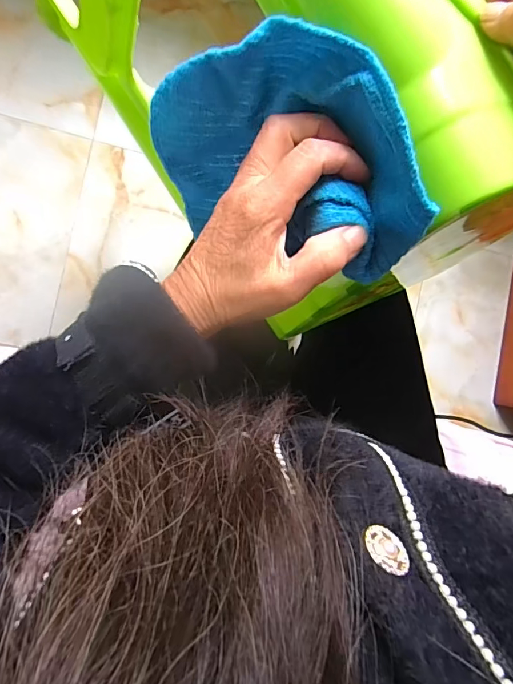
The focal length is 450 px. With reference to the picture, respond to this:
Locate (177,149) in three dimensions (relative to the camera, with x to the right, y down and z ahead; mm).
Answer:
(-56, -136, 315)

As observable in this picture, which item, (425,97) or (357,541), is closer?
(357,541)

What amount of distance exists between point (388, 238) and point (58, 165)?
932 millimetres

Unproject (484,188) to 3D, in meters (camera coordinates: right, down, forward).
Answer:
(0.116, -0.078, 0.227)

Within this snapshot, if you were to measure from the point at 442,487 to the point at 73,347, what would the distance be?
0.21 m

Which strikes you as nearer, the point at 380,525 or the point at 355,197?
the point at 380,525

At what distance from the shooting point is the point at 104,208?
986 mm

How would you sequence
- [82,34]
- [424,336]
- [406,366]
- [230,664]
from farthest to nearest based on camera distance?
[424,336] > [406,366] > [82,34] > [230,664]

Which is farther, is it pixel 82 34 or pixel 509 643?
pixel 82 34

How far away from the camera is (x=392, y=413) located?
0.51m

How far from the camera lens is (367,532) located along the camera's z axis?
182 millimetres

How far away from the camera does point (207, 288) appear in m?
0.25

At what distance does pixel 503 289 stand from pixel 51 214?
1111 mm

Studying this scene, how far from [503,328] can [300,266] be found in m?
1.12

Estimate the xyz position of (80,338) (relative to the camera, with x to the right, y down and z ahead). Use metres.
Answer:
(-0.099, -0.002, 0.253)

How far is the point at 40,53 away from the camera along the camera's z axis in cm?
100.3

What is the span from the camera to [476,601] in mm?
166

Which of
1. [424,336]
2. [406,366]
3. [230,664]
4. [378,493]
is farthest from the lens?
[424,336]

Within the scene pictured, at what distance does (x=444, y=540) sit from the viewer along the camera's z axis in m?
0.19

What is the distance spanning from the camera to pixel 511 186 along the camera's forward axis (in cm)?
22.8

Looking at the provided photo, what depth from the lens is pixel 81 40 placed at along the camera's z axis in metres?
0.44

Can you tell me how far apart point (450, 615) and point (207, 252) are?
0.655 ft

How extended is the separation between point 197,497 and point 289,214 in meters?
0.15
